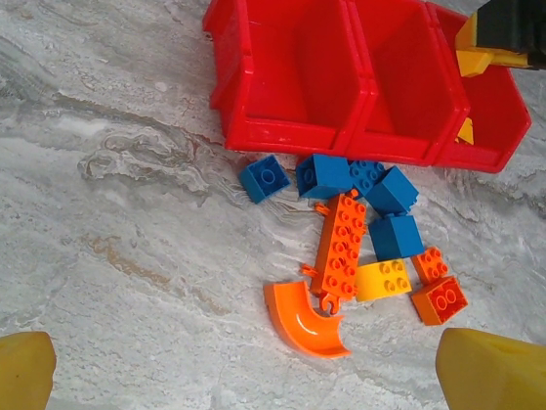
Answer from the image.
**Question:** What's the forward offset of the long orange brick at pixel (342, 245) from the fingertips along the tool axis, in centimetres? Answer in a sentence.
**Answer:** Projected onto the approach axis, the distance from the fingertips to the long orange brick at pixel (342, 245) comes to 22.7 centimetres.

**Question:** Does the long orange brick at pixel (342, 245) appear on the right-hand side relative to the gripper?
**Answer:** Yep

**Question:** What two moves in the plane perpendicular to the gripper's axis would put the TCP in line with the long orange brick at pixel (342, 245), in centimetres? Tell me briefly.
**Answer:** Shift 8.9 centimetres right and 10.6 centimetres down.

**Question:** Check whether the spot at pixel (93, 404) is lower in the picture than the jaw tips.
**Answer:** Yep.

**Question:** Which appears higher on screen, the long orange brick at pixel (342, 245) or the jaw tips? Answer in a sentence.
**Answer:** In the camera image, the long orange brick at pixel (342, 245) appears higher than the jaw tips.

